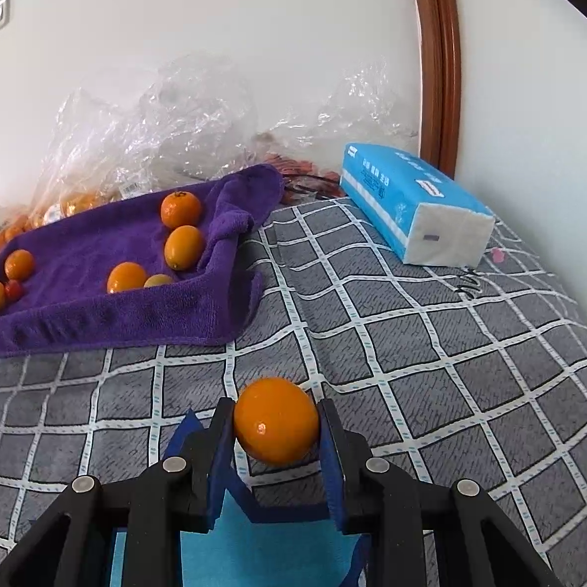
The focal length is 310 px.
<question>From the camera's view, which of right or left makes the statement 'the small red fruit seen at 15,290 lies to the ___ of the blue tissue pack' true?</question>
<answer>left</answer>
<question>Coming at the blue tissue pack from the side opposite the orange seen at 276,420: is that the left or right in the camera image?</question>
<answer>right</answer>
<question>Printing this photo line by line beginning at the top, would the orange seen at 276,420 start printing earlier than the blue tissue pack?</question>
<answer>no</answer>
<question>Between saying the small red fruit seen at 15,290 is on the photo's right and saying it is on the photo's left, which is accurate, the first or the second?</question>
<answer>the second</answer>
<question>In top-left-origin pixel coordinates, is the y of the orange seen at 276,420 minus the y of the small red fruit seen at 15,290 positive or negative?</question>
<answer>positive</answer>
